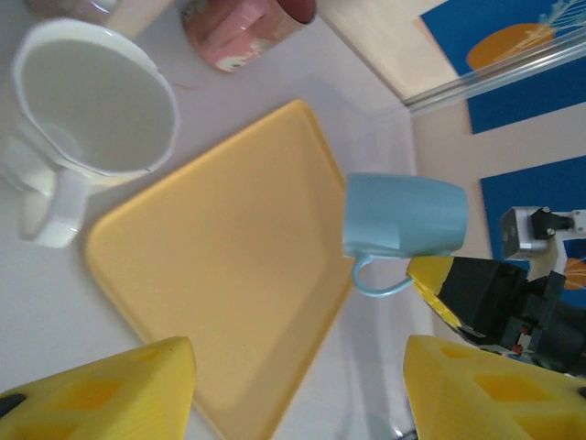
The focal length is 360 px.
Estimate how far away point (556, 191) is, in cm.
73.1
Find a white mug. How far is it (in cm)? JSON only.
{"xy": [90, 114], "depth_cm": 24.2}
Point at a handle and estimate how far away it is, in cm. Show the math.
Pixel: (53, 215)
Endpoints: (44, 245), (63, 168)
Apparent size = √((63 - 44)² + (245 - 168)²) = 79 px
Real size ≈ 3.8 cm
Distance from the camera = focal length · real size / apparent size = 360 · 3.8 / 79 = 17.3 cm
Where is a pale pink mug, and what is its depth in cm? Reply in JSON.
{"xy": [231, 32], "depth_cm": 35.5}
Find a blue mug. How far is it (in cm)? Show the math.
Pixel: (397, 215)
Endpoints: (344, 233), (464, 239)
Apparent size = √((464 - 344)² + (239 - 233)²) = 120 px
Real size ≈ 10.1 cm
Distance from the camera = focal length · real size / apparent size = 360 · 10.1 / 120 = 30.3 cm
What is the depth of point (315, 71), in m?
0.586
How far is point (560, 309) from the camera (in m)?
0.269
